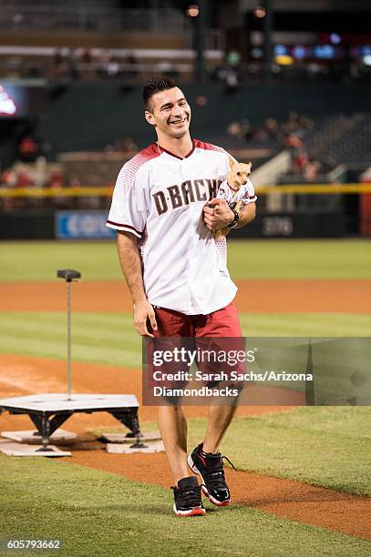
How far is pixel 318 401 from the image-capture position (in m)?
5.82

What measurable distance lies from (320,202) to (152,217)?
89.7 ft

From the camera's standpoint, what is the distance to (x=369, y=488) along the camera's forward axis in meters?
5.67

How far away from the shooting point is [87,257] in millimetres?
26172

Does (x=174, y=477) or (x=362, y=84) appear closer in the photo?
(x=174, y=477)

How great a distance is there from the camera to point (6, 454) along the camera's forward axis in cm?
665

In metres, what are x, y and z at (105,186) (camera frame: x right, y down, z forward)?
(-2.58, -2.98, 35.03)

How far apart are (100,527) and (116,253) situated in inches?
888

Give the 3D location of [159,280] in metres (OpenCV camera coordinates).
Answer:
(-0.12, 0.01, 5.26)

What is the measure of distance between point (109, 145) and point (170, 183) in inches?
1459

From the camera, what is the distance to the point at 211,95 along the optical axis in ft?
143

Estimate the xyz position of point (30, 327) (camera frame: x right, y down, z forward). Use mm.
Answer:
(-1920, 604, 13484)

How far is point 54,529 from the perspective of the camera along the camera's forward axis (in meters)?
4.81

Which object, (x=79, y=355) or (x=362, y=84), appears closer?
(x=79, y=355)

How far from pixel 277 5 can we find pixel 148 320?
5067cm

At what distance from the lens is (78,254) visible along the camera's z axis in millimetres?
27094

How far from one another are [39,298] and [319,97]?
95.0ft

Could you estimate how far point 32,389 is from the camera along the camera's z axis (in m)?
8.95

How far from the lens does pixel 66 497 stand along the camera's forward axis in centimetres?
548

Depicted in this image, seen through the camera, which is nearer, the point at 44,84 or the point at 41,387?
the point at 41,387

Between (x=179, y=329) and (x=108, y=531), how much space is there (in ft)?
3.38

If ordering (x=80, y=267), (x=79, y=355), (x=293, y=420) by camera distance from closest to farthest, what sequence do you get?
(x=293, y=420)
(x=79, y=355)
(x=80, y=267)

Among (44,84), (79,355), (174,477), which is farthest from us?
(44,84)
